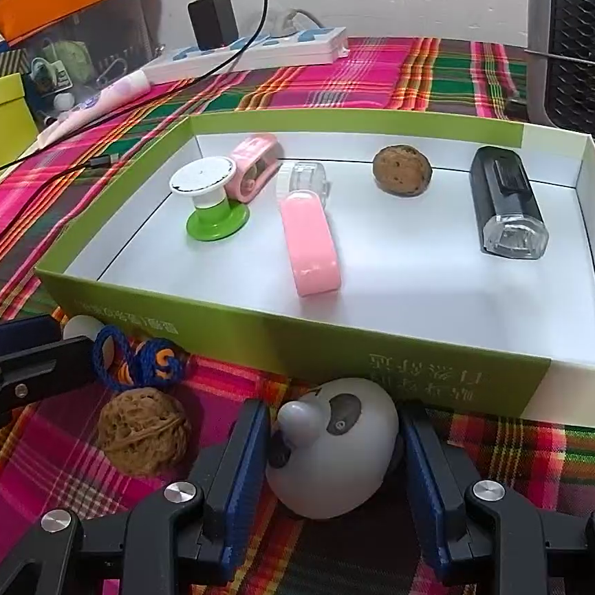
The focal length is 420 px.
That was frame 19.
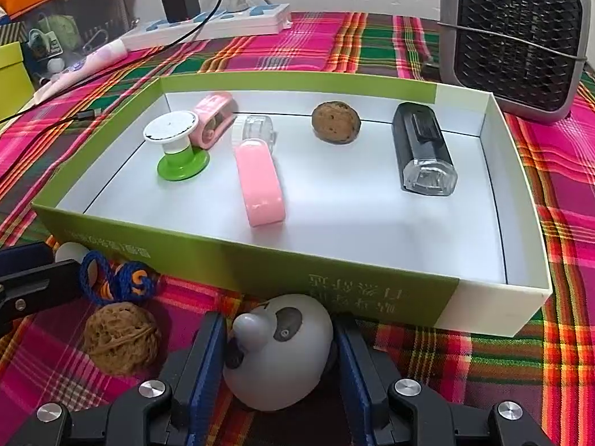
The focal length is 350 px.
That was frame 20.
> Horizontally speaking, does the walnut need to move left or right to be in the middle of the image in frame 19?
right
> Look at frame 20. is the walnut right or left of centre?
left
